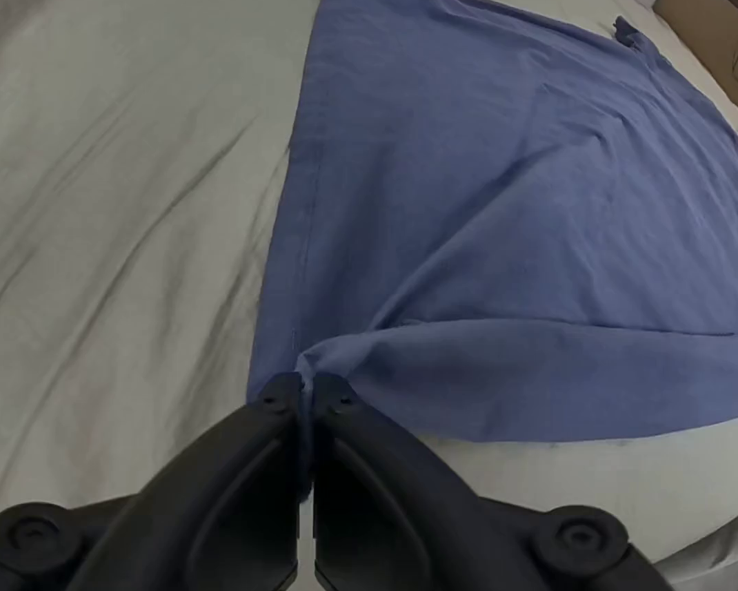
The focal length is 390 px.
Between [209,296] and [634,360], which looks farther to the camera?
[634,360]

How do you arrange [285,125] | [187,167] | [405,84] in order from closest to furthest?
[187,167] < [285,125] < [405,84]

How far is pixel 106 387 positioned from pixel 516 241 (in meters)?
0.21

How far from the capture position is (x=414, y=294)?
0.19 metres

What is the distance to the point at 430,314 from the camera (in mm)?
183

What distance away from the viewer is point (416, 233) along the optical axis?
0.673 feet

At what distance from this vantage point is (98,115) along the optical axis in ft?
0.61

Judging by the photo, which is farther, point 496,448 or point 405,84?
point 405,84

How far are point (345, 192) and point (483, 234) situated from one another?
0.258ft

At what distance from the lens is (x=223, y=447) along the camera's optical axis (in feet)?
0.25

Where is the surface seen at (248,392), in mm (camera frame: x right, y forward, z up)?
(-47, 154, -41)

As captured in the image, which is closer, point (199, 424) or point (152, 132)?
point (199, 424)

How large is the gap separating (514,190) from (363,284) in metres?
0.12

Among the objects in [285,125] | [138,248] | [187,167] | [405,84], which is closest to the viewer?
[138,248]

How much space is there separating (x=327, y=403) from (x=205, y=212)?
131 mm

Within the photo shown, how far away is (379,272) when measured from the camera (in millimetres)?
191

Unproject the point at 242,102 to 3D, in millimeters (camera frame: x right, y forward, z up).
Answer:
(-79, 217, 120)

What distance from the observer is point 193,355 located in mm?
154

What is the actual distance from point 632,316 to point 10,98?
1.457 ft

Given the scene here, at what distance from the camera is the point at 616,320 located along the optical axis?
205 millimetres

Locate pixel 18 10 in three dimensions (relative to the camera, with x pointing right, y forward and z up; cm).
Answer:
(-35.9, 21.1, 27.7)

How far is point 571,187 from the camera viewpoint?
0.797 feet
